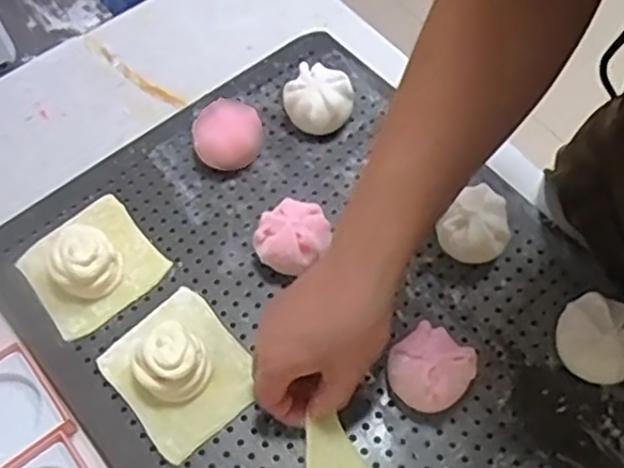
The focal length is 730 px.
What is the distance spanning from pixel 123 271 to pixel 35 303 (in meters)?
0.077

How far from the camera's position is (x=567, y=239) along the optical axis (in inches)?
24.18

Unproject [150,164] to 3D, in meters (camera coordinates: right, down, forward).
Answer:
(-0.149, -0.065, 0.673)

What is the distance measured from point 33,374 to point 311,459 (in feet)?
0.730

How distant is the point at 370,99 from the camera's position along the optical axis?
694mm

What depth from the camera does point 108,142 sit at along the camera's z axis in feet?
2.264

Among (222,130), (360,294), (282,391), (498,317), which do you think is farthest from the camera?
(222,130)

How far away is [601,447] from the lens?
1.744 ft

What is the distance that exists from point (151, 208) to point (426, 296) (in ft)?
0.834

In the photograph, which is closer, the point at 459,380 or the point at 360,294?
the point at 360,294

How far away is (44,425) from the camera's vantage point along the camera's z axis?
1.758 feet

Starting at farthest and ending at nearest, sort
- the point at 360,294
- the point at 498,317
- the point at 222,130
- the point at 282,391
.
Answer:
the point at 222,130
the point at 498,317
the point at 282,391
the point at 360,294

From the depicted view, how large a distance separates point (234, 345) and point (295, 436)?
8.6cm

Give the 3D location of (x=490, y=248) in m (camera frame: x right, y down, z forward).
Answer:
(0.145, 0.012, 0.585)

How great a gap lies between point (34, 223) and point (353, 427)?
0.332 meters

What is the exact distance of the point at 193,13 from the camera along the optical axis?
2.533 feet

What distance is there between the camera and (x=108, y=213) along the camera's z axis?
2.111 feet

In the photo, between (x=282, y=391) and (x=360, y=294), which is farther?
(x=282, y=391)

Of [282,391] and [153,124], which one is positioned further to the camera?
[153,124]

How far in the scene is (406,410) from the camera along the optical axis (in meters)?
0.548

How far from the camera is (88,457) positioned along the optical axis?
53.6 centimetres

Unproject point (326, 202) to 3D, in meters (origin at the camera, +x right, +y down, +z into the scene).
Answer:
(0.013, -0.028, 0.643)

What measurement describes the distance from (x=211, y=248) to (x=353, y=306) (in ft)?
0.679
